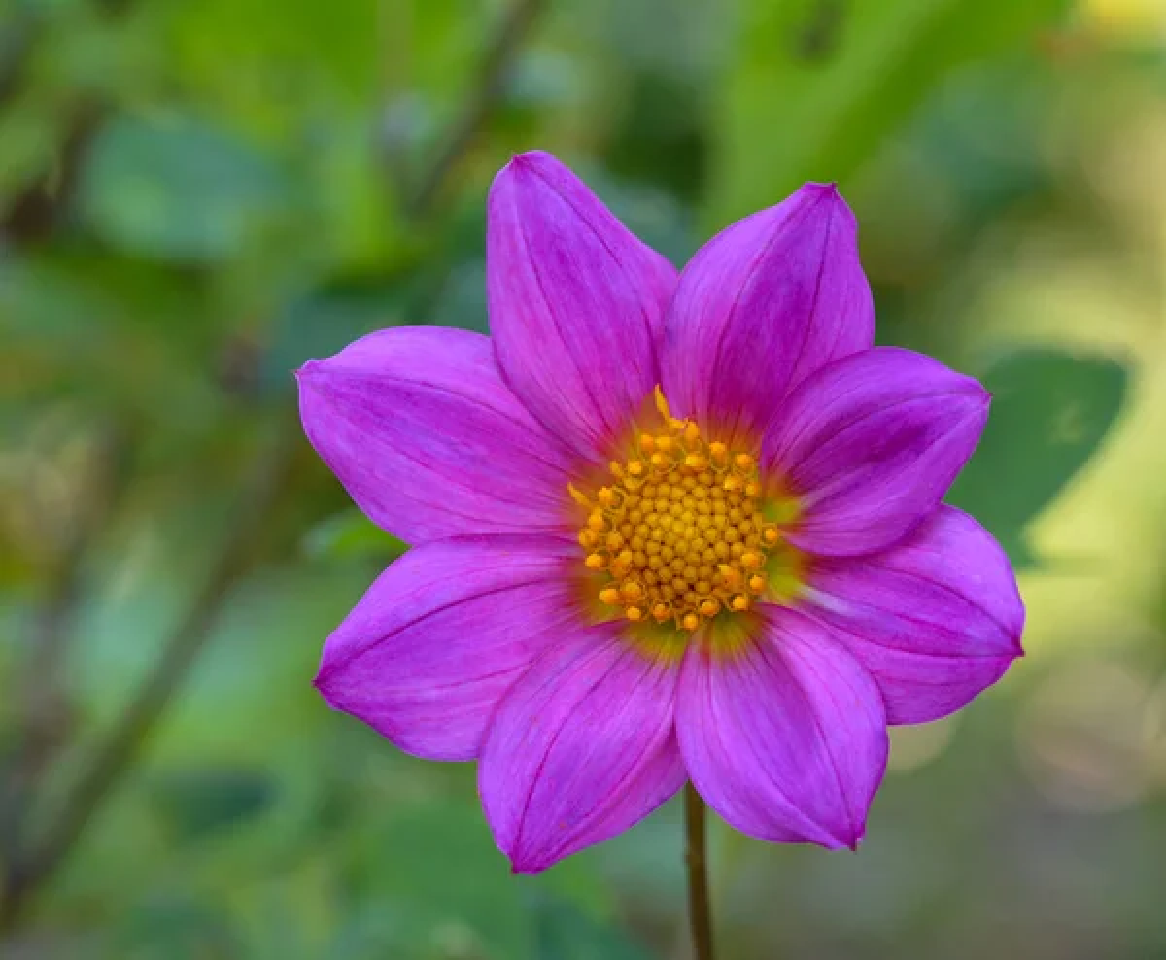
What distance is the pink petal at (572, 302) from the camera at in inches? Tell me briefly.
=> 8.8 inches.
Is the dahlia bloom at (661, 527) nearer to the camera than the spot at pixel (789, 133), or the other way round? Tell me briefly.
=> Going with the dahlia bloom at (661, 527).
How far from the camera would you say the flower disc floret at (679, 529) is in inches? Tell me briefly.
=> The flower disc floret at (679, 529) sits about 9.4 inches away.
whats closer to the camera the spot at pixel (339, 298) or the green leaf at (1036, 438)
Tell me briefly.
=> The green leaf at (1036, 438).
the spot at pixel (805, 409) or the spot at pixel (208, 240) nearer to camera
Tell me briefly.
=> Should be the spot at pixel (805, 409).
Could you tell me how far apart the pink petal at (572, 302) and the green leaf at (1036, 438) really are in inches? Tell me briefly.
=> 2.4 inches
